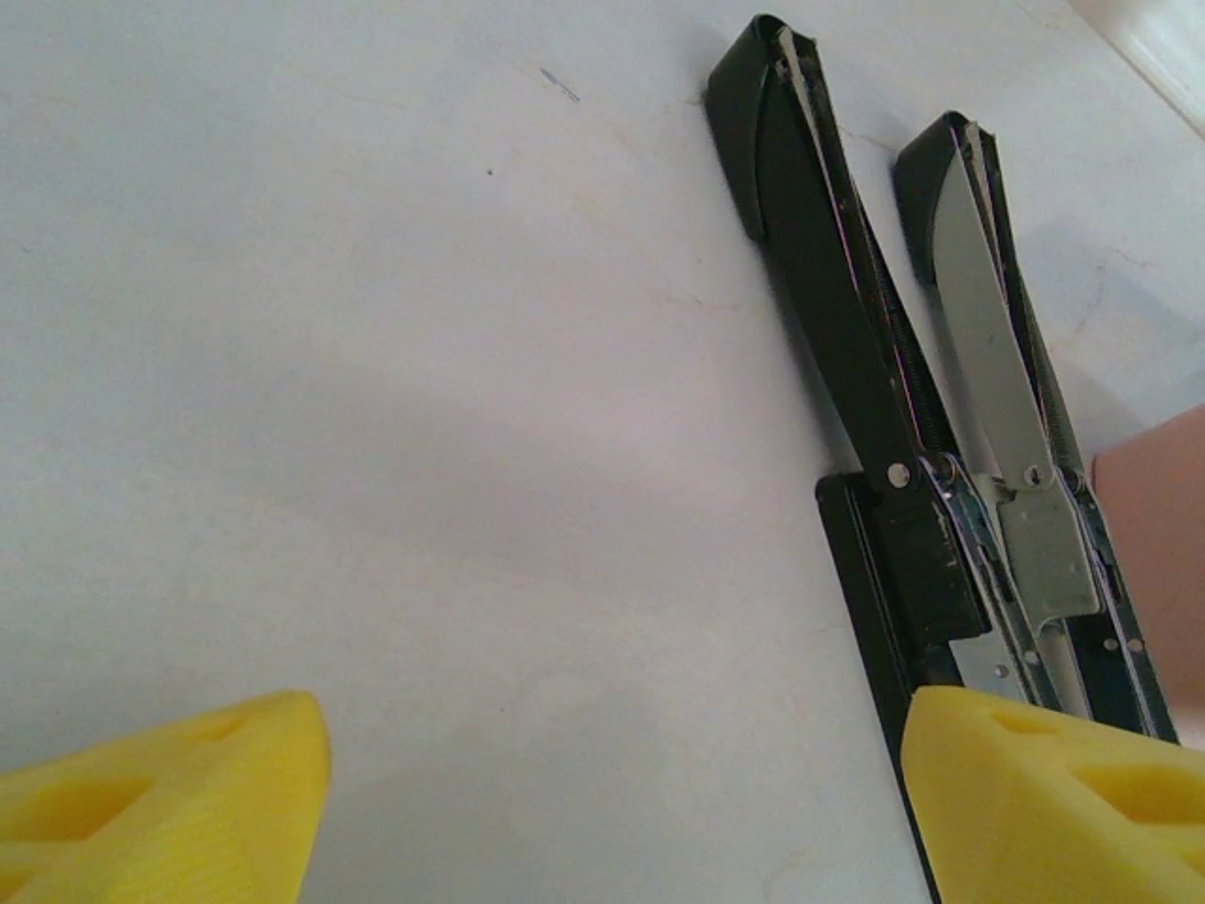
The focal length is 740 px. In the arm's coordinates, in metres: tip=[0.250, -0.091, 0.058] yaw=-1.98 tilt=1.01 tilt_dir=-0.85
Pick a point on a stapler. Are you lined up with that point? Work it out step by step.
Stapler: pixel (848, 321)
Where the gripper would land if it went straight down: (474, 742)
Gap right in the picture ~ 0.086 m
Gap up in the picture ~ 0.103 m
Picture right, in the arm's axes = (cos(yaw), sin(yaw)) = (cos(-1.98), sin(-1.98)) = (-0.398, -0.917)
Picture up, in the arm's axes = (-sin(yaw), cos(yaw)) = (0.917, -0.398)
Move = gap right * picture right + gap up * picture up = 0.086 * (-0.398, -0.917) + 0.103 * (0.917, -0.398) = (0.060, -0.120) m
New position = tip + move = (0.250, -0.091) + (0.060, -0.120) = (0.310, -0.211) m
Length of the move = sqrt(0.060**2 + (-0.120)**2) = 0.134 m
Lined up (within 0.02 m)? 0.134 >= 0.02, so no
